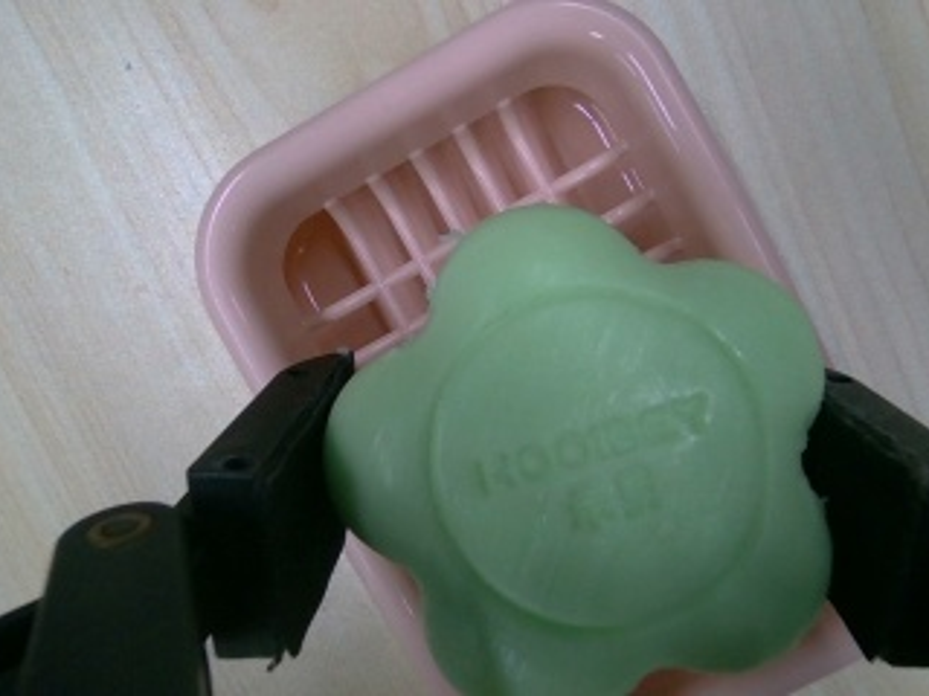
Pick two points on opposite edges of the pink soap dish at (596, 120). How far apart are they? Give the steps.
Actual span ≈ 7.9 cm
Edges: (201, 232), (708, 132)
Span in the image = √((708 − 201)² + (232 − 132)²) = 517 px
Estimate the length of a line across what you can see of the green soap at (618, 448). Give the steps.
Actual span ≈ 5.7 cm
Edges: (326, 458), (805, 442)
Span in the image = √((805 − 326)² + (458 − 442)²) = 479 px
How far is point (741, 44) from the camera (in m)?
0.125
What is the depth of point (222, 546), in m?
0.066
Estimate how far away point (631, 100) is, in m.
0.095
